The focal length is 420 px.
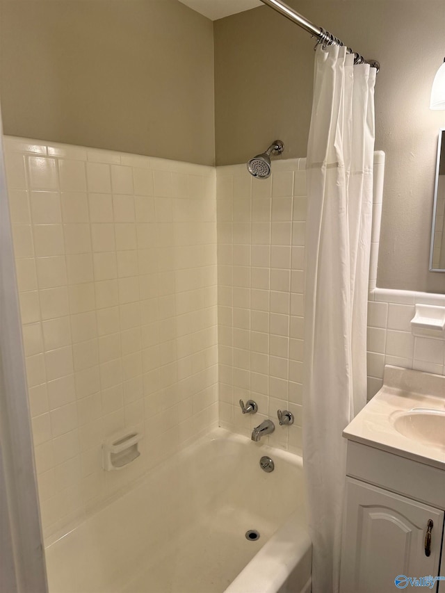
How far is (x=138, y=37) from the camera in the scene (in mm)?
1669

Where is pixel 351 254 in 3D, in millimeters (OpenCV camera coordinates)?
(470, -152, 1532)

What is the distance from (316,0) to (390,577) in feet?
7.07

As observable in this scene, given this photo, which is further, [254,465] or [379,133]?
[254,465]

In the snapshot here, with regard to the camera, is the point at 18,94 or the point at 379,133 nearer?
the point at 18,94

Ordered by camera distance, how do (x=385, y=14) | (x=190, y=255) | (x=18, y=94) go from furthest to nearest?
(x=190, y=255) → (x=385, y=14) → (x=18, y=94)

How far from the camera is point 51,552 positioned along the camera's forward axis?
1501 millimetres

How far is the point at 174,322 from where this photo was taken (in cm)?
197

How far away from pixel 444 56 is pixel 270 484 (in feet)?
6.34

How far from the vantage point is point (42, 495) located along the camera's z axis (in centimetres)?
150

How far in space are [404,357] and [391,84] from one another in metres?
1.05

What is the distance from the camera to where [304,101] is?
1823 mm

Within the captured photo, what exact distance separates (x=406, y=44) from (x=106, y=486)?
6.75ft

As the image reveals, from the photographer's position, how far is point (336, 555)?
1.52 metres

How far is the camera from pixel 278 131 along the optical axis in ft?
6.28

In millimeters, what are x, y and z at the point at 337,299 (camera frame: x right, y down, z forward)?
(405, 12, 1482)

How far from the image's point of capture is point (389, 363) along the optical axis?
172 cm

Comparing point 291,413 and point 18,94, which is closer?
point 18,94

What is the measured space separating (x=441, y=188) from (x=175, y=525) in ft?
6.00

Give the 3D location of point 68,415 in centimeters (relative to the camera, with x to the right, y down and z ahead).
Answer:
(-57, 44, 156)

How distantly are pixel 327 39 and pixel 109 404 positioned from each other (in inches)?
60.9

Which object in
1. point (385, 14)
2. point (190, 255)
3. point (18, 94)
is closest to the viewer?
point (18, 94)

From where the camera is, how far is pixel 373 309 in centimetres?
173
